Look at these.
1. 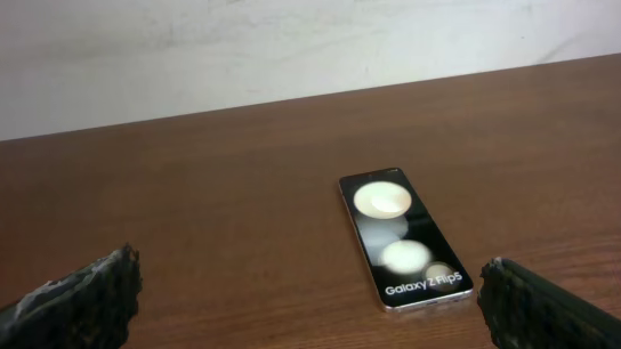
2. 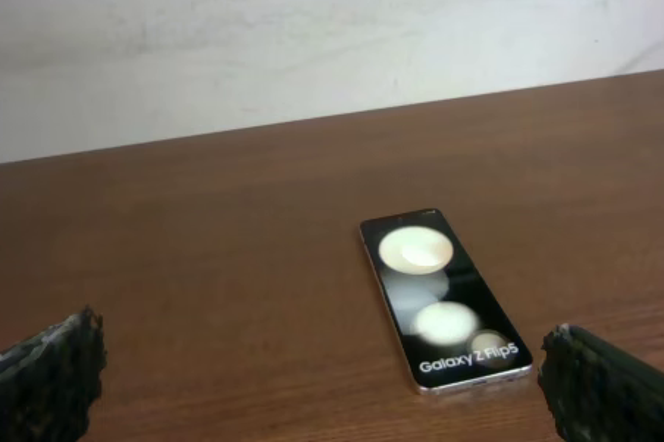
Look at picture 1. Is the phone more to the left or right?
right
